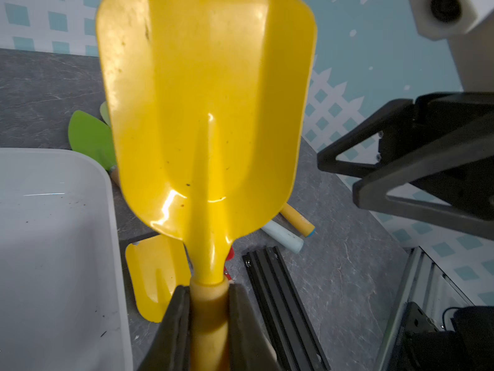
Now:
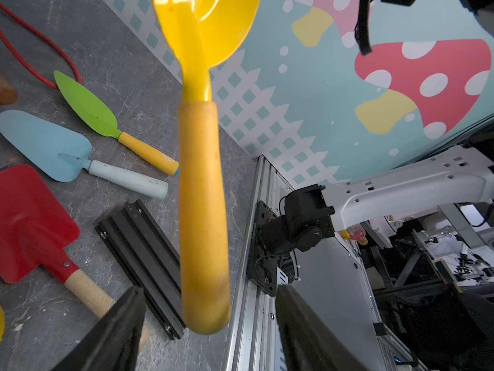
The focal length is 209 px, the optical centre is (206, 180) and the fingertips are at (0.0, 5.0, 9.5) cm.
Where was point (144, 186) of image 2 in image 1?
[283, 236]
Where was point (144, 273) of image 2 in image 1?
[274, 311]
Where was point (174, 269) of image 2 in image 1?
[298, 320]
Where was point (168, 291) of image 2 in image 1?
[292, 339]
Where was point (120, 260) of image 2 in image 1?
[256, 290]
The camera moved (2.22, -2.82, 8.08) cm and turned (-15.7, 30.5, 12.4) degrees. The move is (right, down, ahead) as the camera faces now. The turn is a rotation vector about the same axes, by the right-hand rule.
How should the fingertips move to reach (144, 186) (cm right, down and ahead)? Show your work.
Match in image 1: (283, 236)
Lens distortion: small
With the camera's turn undone = (283, 236) rotated by (15.7, -30.5, -12.4) degrees = (171, 171)
Shift in x = 171 - 144 = 27 px
Pixels from centre = 171 - 206 = -35 px
Depth = (focal length * move right - pixels from centre * move ahead) / shift = (209 * 2.22 - (-35) * 8.08) / 27 = (463.98 - (-282.8)) / 27 = 746.78 / 27 = 27.7 cm
Right of the camera = (x - centre x) * depth / focal length = (144 - 206) * 27.7 / 209 = -8.2 cm
Down from the camera = (y - centre y) * depth / focal length = (186 - 180) * 27.7 / 209 = 0.8 cm
From the fingertips = (right, down, depth) - fingertips = (-8.2, 0.8, 27.7) - (0.0, 5.0, 9.5) = (-8.2, -4.2, 18.2) cm
Is that point where the fingertips would close? no
